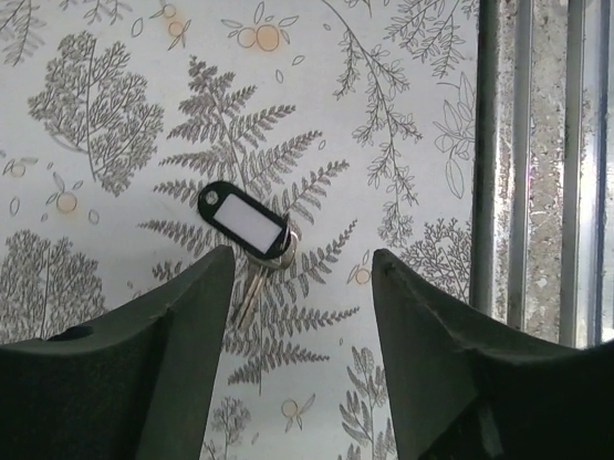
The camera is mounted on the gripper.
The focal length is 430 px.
is it lined up with the black oval plastic key tag within 0.9 inches or not
Write 1 for yes and 0 for no. 0
What's the depth of the black oval plastic key tag in this frame, in inches? A rough figure will do. Around 8 inches.
